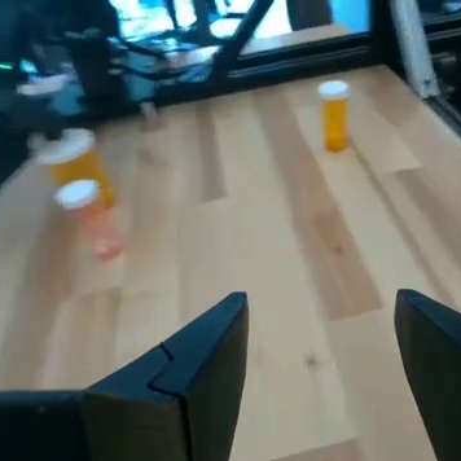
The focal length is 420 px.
Question: If you covered the right half of this photo with your hand, would most of the white cap at column 78, row 193 still be visible?
Answer: Yes

Question: If you kept only the pixel columns with index above width / 2, would the orange medicine bottle at column 334, row 89 still be visible?
Answer: Yes

Question: Seen from the camera, is the motion right or left when the hand shifts sideways from where the white cap at column 78, row 193 is to where the orange medicine bottle at column 334, row 89 is?
Answer: Right

